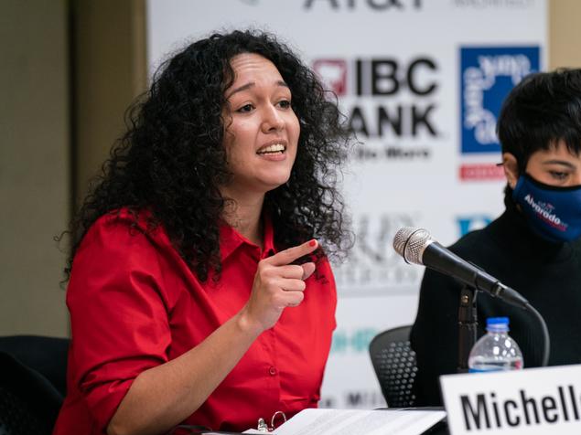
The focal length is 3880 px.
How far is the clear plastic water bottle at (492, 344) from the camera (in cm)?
476.5
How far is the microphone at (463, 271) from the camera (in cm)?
470.9
